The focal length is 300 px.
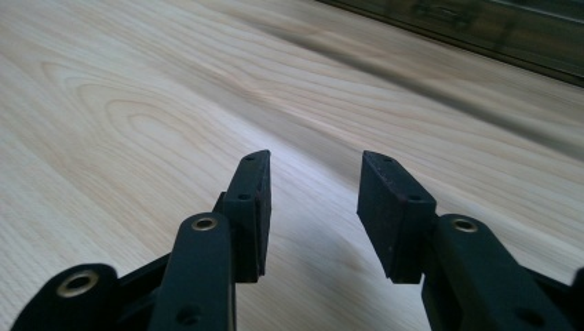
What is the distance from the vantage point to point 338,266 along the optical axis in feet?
0.39

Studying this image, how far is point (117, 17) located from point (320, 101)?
190 mm

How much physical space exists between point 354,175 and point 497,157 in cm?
7.0

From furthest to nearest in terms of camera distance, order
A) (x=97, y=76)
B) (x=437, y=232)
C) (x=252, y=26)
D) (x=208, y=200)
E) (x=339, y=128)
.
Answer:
(x=252, y=26) → (x=97, y=76) → (x=339, y=128) → (x=208, y=200) → (x=437, y=232)

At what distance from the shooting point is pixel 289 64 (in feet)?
0.63

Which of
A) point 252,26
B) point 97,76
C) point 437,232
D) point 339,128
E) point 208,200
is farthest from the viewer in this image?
point 252,26

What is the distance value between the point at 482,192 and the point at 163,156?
15.4 cm

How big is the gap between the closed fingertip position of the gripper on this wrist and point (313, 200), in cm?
2.4

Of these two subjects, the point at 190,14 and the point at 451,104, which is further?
the point at 190,14

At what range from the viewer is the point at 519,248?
0.385 ft

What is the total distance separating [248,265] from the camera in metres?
0.08

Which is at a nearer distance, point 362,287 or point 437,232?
point 437,232

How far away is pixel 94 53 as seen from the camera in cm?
21.3

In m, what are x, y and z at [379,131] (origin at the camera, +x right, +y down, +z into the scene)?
(0.046, -0.017, 0.155)

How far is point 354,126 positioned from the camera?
159mm

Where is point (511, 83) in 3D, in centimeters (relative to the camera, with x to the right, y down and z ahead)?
(12.6, -4.7, 17.0)

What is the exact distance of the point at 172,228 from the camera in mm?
131

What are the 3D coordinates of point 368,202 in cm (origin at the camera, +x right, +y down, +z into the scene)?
(2.4, 1.1, 9.2)

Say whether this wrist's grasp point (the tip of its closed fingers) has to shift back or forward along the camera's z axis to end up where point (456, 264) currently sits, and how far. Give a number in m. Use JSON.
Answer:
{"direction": "back", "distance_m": 0.054}

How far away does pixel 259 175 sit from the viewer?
84 millimetres

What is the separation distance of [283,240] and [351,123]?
0.240ft

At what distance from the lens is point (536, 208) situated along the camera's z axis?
0.13 m

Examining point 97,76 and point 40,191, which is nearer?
point 40,191

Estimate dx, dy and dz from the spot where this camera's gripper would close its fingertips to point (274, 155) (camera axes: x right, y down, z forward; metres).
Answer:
(-0.017, -0.012, 0.038)

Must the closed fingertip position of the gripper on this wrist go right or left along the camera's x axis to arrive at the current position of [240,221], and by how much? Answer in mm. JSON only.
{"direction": "left", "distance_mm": 21}

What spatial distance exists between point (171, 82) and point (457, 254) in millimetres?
183

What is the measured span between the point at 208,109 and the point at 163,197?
0.06 meters
